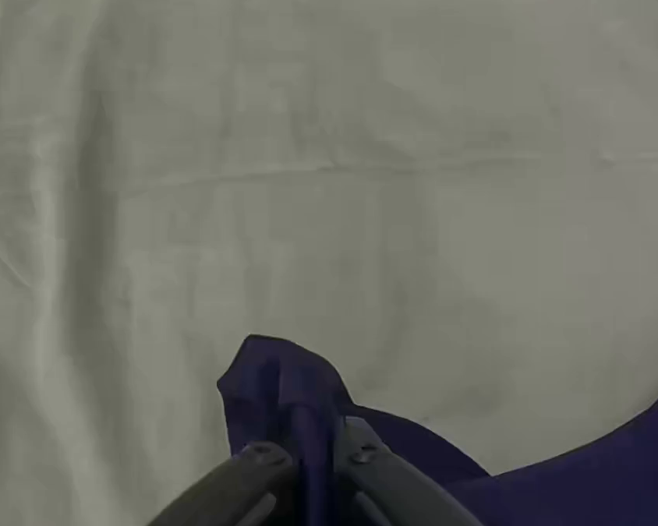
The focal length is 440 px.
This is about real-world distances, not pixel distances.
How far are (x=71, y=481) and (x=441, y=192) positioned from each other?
0.653ft

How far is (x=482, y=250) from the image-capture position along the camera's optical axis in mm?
194

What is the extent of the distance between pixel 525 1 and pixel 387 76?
246 mm

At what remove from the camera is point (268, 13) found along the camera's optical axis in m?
0.29

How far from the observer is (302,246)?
0.604 feet

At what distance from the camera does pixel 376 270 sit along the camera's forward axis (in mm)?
183

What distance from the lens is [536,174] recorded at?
22.7 centimetres

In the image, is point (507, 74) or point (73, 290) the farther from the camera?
point (507, 74)

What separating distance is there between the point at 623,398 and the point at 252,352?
0.522ft

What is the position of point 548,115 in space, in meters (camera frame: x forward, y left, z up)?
(0.259, -0.145, 0.095)

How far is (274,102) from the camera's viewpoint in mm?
231

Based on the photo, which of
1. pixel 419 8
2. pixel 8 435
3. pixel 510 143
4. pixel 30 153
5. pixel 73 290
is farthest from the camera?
pixel 419 8

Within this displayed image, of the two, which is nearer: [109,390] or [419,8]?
[109,390]

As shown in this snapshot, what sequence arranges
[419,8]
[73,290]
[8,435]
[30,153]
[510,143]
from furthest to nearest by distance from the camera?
[419,8], [510,143], [30,153], [73,290], [8,435]

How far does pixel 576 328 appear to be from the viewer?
17.9 centimetres

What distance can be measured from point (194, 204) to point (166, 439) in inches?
3.96

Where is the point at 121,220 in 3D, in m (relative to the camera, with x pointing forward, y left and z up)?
(0.180, 0.091, 0.018)

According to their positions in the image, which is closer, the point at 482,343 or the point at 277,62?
the point at 482,343

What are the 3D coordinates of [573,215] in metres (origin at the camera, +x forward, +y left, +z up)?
(0.214, -0.131, 0.024)

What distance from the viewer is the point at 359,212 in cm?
19.8

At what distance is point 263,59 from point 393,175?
117mm

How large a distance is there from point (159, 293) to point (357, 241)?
0.09 meters

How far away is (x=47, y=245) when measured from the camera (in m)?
0.17
